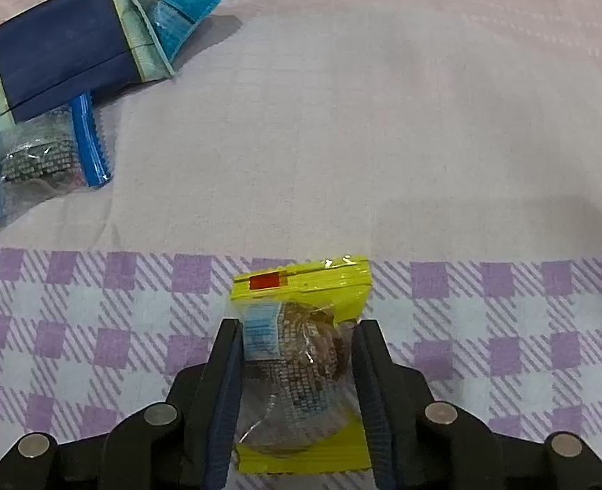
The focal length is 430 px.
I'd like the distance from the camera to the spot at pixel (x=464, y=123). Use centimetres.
15.3cm
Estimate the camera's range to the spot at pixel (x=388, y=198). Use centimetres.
14.1cm
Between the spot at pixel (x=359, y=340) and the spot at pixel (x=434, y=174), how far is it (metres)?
0.071m
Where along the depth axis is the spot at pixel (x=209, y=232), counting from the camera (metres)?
0.137m
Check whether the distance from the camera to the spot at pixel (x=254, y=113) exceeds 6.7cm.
yes
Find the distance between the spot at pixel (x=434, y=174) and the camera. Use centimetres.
14.4cm
